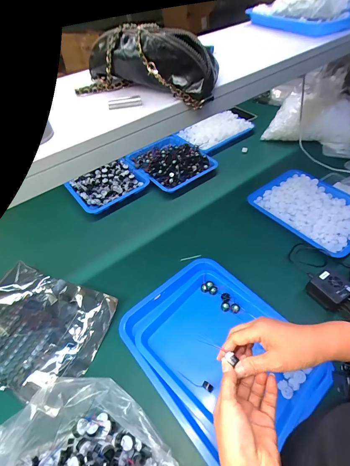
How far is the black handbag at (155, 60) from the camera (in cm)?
40.3
